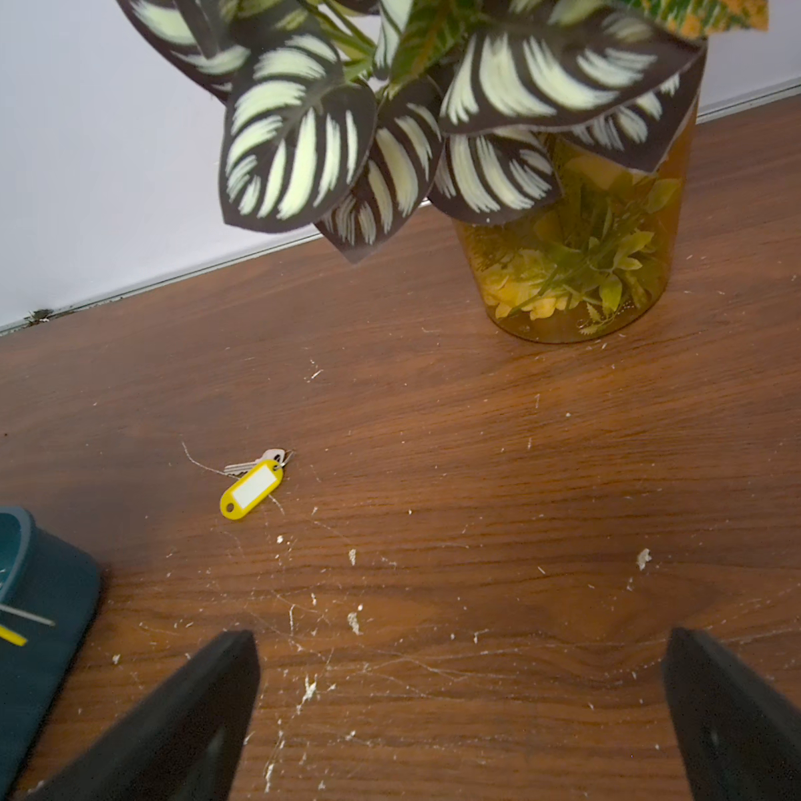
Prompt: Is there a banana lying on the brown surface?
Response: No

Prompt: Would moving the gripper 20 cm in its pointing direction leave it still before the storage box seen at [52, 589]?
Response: No

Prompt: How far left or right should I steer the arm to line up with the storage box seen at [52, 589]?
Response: 24.8 cm to the left

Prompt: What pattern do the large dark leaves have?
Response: Pale, feathery stripes

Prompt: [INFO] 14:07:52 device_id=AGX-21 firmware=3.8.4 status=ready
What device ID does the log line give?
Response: AGX-21

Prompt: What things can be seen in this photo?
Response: Potted plant, tagged key, teal container, wood-grain surface, gripper fingers

